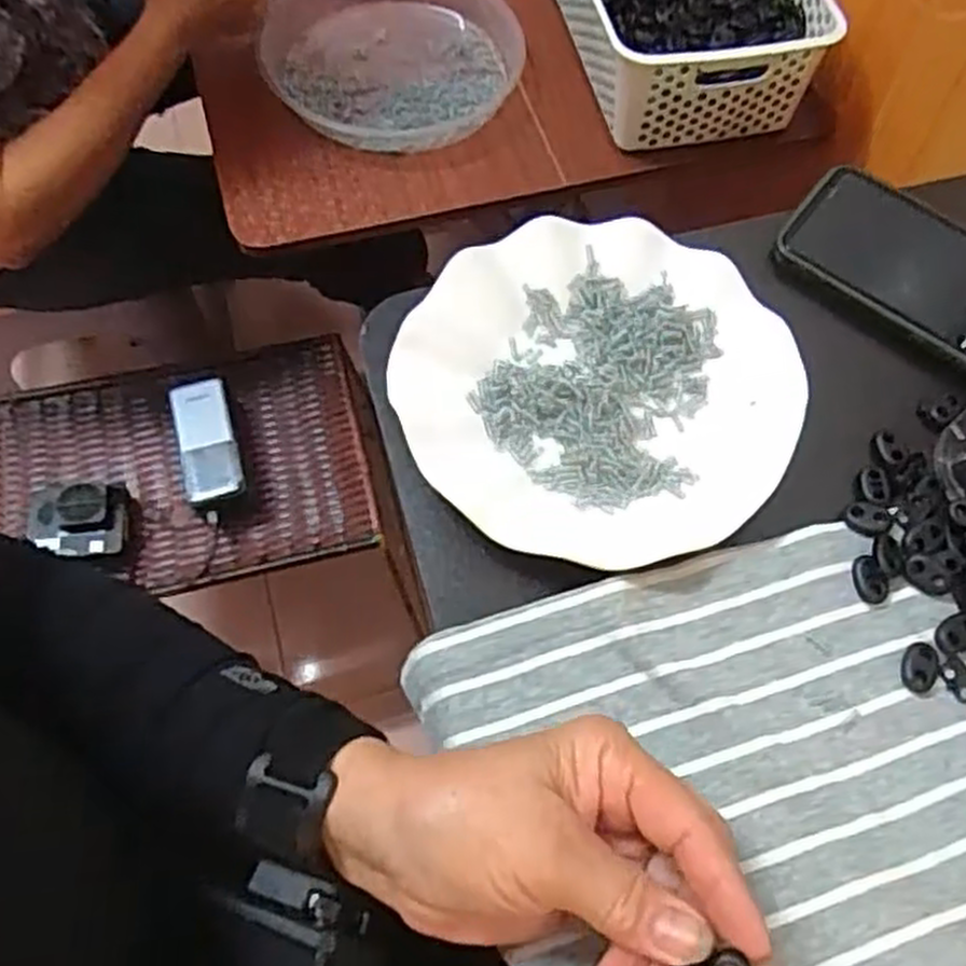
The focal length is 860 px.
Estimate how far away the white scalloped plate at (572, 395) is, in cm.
40.3
